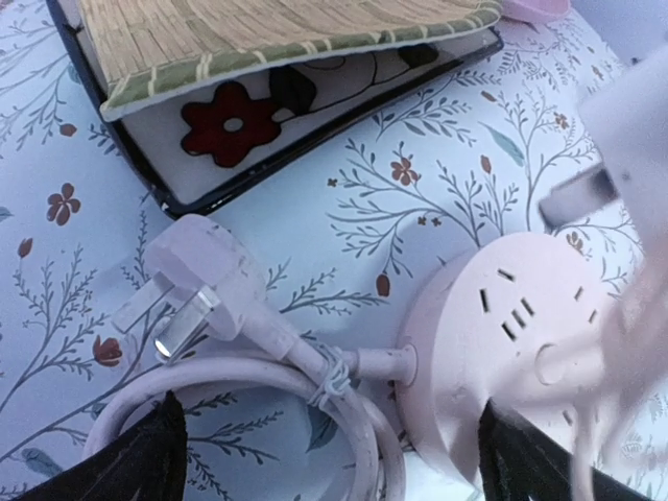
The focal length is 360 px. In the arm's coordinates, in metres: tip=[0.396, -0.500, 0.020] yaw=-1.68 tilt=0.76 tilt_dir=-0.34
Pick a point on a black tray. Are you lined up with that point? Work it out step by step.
Black tray: at (235, 125)
Where the gripper would land if lowered straight down: (326, 420)
Gap right in the image ≈ -0.035 m
Gap up in the image ≈ 0.102 m
Image right, in the arm's axes = (cos(yaw), sin(yaw)) = (cos(-1.68), sin(-1.68)) = (-0.109, -0.994)
Image up, in the arm's axes = (-sin(yaw), cos(yaw)) = (0.994, -0.109)
Move = gap right × image right + gap up × image up = -0.035 × (-0.109, -0.994) + 0.102 × (0.994, -0.109) = (0.105, 0.024) m
Goal = tip + move = (0.396, -0.500) + (0.105, 0.024) = (0.501, -0.476) m
Length of the move = √(0.105² + 0.024²) = 0.108 m
Lined up (within 0.02 m)? 0.108 ≥ 0.02, so no
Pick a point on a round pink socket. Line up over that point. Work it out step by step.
Round pink socket: at (511, 344)
Where the gripper would land if lowered straight down: (326, 420)
Gap right in the image ≈ 0.058 m
Gap up in the image ≈ 0.021 m
Image right, in the arm's axes = (cos(yaw), sin(yaw)) = (cos(-1.68), sin(-1.68)) = (-0.109, -0.994)
Image up, in the arm's axes = (-sin(yaw), cos(yaw)) = (0.994, -0.109)
Move = gap right × image right + gap up × image up = 0.058 × (-0.109, -0.994) + 0.021 × (0.994, -0.109) = (0.015, -0.060) m
Goal = tip + move = (0.396, -0.500) + (0.015, -0.060) = (0.411, -0.560) m
Length of the move = √(0.015² + (-0.060)²) = 0.062 m
Lined up before moving (within 0.02 m)? 0.062 ≥ 0.02, so no
